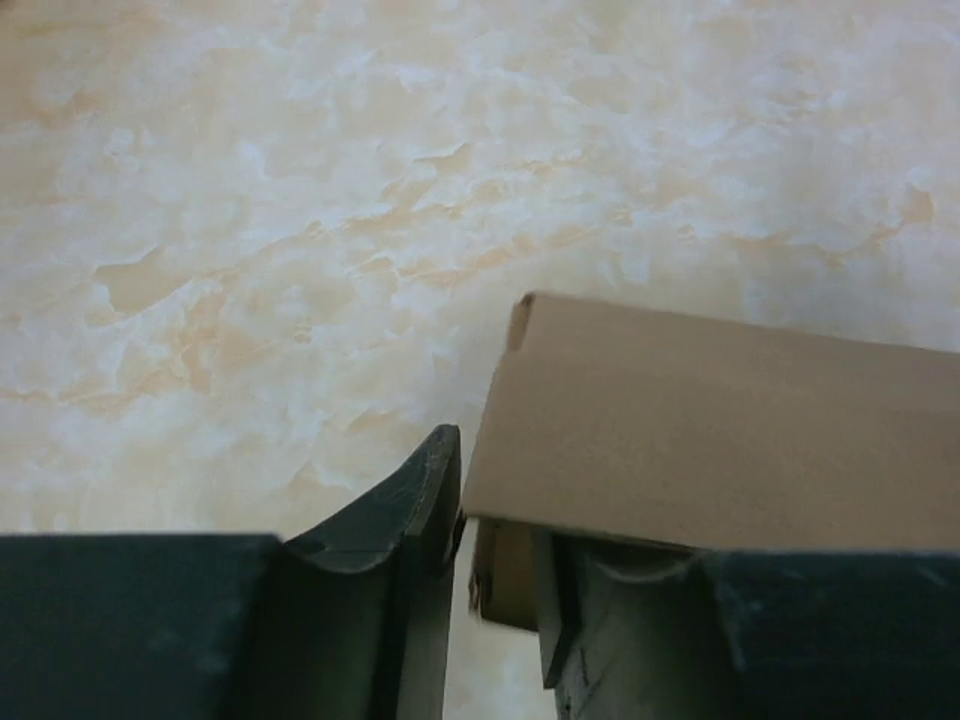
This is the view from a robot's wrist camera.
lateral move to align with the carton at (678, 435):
Right: 3.1 cm
